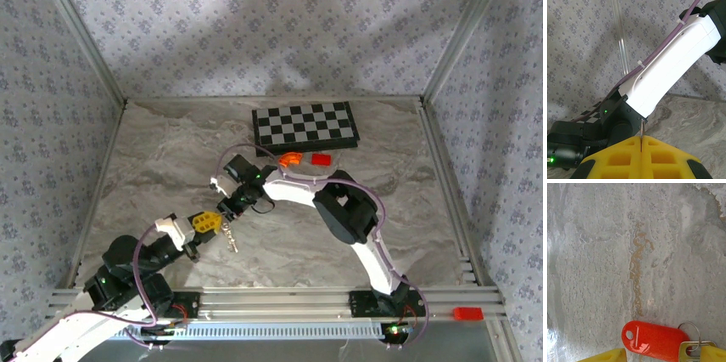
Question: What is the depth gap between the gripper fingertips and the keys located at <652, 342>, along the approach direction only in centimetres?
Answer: 1.9 centimetres

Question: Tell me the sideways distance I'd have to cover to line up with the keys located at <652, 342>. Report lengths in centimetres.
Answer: 0.7 centimetres to the left

